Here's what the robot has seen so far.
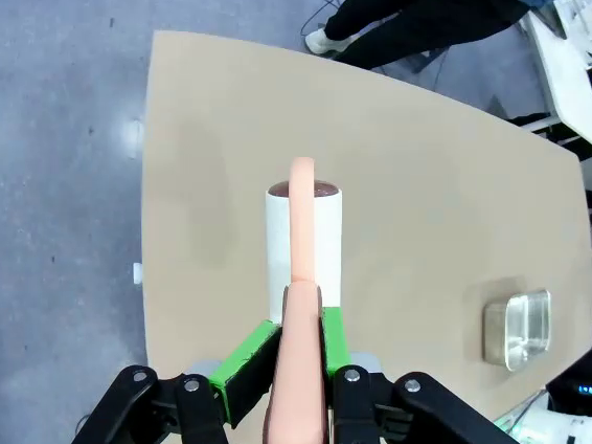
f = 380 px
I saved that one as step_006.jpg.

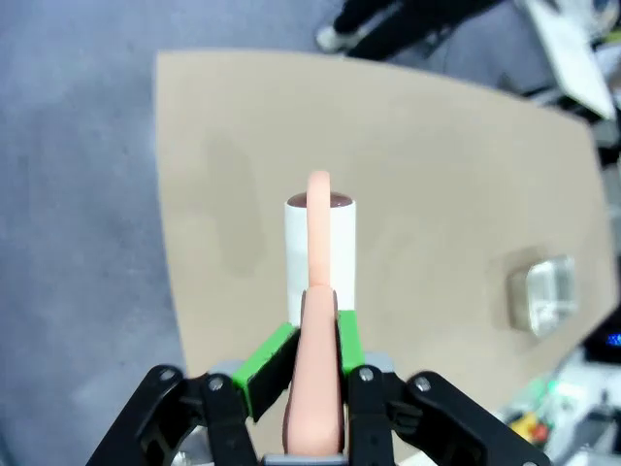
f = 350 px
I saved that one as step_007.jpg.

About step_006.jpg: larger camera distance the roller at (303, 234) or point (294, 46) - point (294, 46)
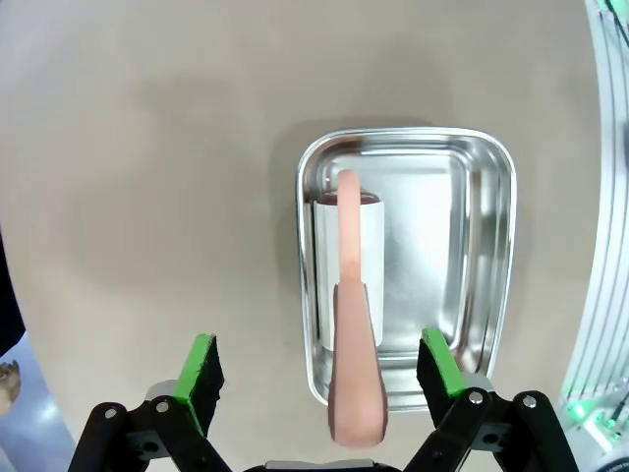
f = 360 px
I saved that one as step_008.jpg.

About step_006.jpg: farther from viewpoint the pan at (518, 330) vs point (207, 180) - the pan at (518, 330)
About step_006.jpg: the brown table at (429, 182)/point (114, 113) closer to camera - the brown table at (429, 182)
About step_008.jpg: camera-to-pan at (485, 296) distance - 226 mm
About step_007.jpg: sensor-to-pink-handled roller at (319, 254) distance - 174 mm
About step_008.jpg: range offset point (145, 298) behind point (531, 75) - 75 mm
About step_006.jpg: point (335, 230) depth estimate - 204 mm
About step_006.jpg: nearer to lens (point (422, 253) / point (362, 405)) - point (362, 405)
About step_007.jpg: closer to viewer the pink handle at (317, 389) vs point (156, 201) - the pink handle at (317, 389)
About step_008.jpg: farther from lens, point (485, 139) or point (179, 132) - point (179, 132)
